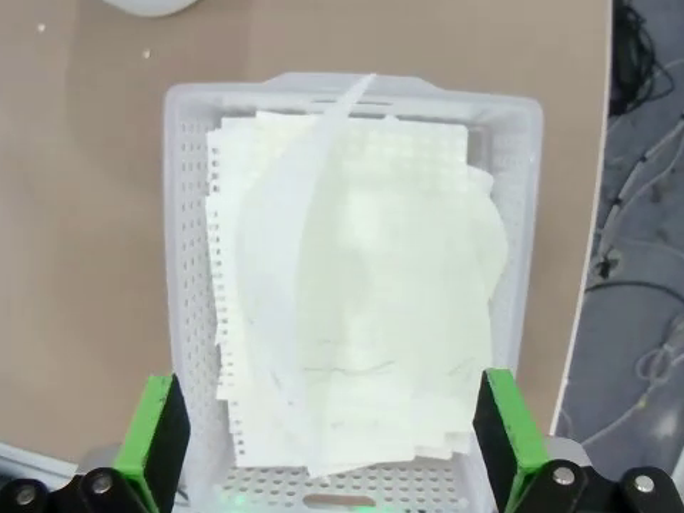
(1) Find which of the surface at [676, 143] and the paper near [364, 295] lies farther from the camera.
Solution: the surface at [676, 143]
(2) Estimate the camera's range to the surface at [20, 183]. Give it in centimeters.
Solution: 36.9 cm
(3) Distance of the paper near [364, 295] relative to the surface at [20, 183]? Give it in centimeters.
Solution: 29.4 cm
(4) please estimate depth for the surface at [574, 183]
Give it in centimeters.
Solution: 34.8 cm
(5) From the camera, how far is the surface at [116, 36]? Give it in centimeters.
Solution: 34.2 cm
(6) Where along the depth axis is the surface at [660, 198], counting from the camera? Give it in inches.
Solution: 46.8 in
